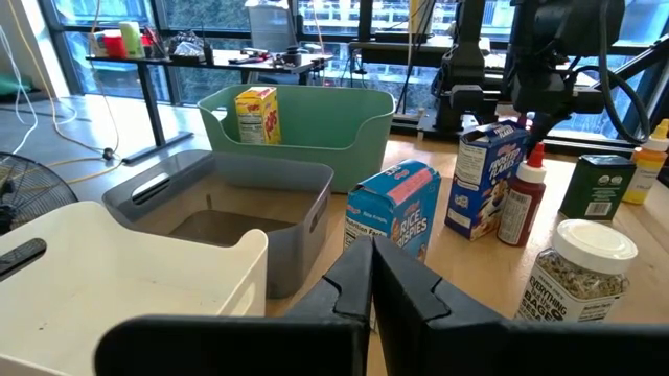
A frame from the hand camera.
Which word, right or left, makes 'the white-lidded jar is not to the ___ of the gripper' true from the camera's view? -> left
Where would you grab the white-lidded jar, its right or left side, to pull it in toward the middle of the image? -> left
For a grab at the centre of this view, which way would the grab be too far relative to the grey bin at [210, 194], right or left? -> right
Scanning this image left to right, as in English, would you reach the grey bin at [210, 194] before or after the centre? -> before
